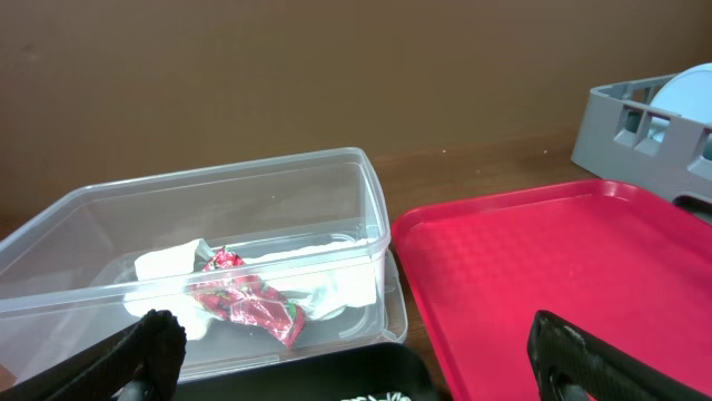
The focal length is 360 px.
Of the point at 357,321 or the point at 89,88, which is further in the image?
the point at 89,88

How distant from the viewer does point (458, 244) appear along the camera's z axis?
0.387m

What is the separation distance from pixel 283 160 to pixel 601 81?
1.878 feet

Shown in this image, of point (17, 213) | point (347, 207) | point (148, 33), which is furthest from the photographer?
point (17, 213)

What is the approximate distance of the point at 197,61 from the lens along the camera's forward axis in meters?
0.519

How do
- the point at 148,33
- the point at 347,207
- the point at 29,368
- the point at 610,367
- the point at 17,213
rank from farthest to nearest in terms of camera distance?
the point at 17,213
the point at 148,33
the point at 347,207
the point at 29,368
the point at 610,367

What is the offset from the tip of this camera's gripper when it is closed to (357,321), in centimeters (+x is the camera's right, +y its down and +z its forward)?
(0.2, 6.7, 20.8)

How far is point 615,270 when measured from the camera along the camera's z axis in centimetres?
32.7

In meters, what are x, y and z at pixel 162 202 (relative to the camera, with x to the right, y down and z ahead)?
(-0.211, 0.000, 0.392)

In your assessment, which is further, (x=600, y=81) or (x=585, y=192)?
(x=600, y=81)

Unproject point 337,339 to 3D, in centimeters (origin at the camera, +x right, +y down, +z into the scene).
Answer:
(-1.5, 11.1, 29.1)

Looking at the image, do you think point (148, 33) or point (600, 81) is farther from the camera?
point (600, 81)

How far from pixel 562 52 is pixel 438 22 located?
0.218 m

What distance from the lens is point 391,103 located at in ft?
1.917

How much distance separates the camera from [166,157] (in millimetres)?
579

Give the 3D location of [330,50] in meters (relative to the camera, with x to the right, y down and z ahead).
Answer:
(-0.038, -0.225, 0.535)

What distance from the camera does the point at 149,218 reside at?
0.399 metres

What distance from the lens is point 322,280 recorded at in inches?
12.26

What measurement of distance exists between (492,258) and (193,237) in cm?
33.3

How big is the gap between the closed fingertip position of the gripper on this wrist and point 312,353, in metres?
0.209

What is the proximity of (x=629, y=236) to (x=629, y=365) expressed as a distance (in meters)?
0.376

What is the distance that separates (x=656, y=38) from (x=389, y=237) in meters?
0.658

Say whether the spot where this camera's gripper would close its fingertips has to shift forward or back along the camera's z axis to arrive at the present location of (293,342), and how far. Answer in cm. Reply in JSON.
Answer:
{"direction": "forward", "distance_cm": 19.4}

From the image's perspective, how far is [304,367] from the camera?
0.780 feet

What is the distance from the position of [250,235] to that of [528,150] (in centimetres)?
44.0

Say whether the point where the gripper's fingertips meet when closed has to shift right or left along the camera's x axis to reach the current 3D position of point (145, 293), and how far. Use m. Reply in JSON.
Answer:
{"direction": "left", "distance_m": 0.138}

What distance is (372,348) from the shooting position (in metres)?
0.239
